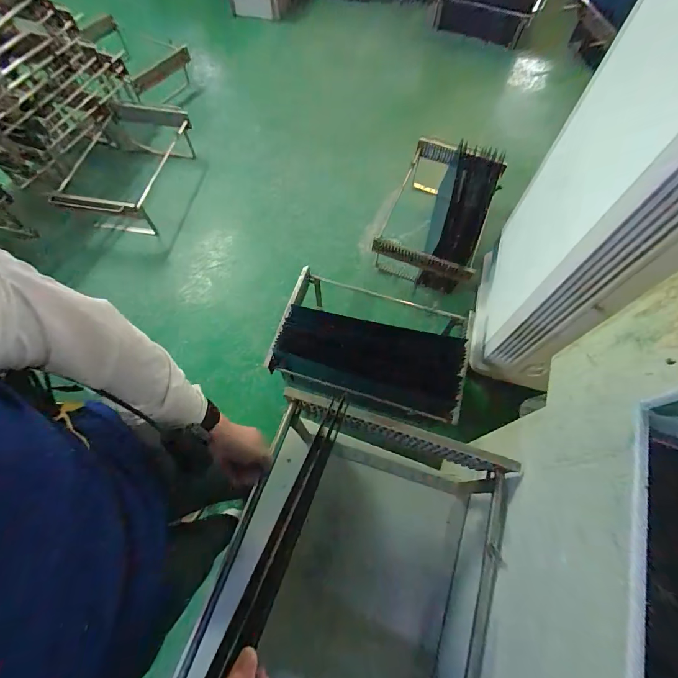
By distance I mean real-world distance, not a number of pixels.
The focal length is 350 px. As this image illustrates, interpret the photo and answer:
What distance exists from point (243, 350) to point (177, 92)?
180.4 centimetres

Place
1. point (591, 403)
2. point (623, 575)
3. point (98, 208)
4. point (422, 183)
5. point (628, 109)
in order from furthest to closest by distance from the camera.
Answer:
point (422, 183)
point (98, 208)
point (628, 109)
point (591, 403)
point (623, 575)

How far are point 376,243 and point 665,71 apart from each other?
3.274 ft

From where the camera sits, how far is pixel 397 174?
1.917 metres

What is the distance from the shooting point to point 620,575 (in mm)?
326

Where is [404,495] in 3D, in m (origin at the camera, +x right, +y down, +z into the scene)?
(0.149, 0.355, 0.801)

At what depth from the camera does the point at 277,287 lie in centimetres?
182.0

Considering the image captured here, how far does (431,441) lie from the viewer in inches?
23.69

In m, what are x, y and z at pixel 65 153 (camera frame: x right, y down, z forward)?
(-1.474, -1.002, 1.904)

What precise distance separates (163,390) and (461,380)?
96.5 centimetres

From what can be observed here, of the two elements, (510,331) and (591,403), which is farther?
(510,331)

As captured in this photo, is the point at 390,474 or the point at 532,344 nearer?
the point at 390,474

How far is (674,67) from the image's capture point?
3.217ft

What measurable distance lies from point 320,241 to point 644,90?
4.503 feet

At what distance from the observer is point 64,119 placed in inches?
71.75

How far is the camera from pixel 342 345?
1241 mm

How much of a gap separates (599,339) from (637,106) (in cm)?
108.9

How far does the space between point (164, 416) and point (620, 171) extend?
5.250 ft

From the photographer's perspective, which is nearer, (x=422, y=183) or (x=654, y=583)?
(x=654, y=583)

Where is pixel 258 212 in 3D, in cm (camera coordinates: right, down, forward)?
(-47.0, -74.2, 206.5)

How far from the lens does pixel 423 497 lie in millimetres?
793

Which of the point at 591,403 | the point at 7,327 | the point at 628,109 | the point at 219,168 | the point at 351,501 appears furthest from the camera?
the point at 219,168

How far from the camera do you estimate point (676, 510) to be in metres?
0.357
